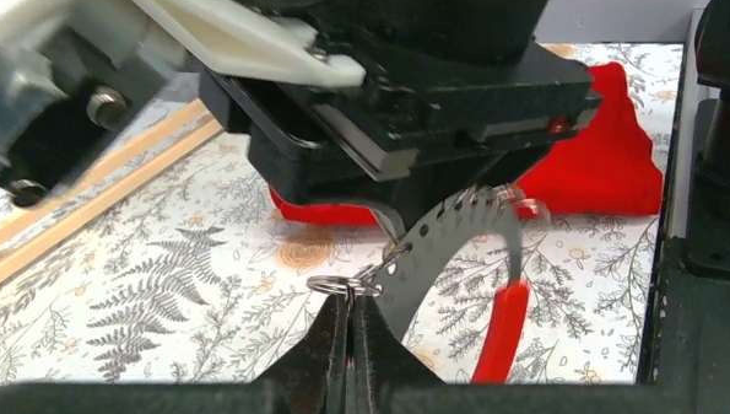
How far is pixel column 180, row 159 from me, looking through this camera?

In camera coordinates, pixel column 180, row 159 has a depth of 55.8 centimetres.

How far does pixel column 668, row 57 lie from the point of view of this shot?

The camera is separated from pixel column 668, row 57 by 52.5 centimetres.

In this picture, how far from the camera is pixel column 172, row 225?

The camera sees pixel column 172, row 225 at a depth of 46.6 centimetres.

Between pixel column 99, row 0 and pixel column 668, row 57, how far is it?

Pixel column 668, row 57 and pixel column 99, row 0 are 57.2 centimetres apart.

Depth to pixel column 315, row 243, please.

Pixel column 315, row 243 has a depth from the camera of 40.7 centimetres.

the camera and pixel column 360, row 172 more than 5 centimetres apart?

Yep

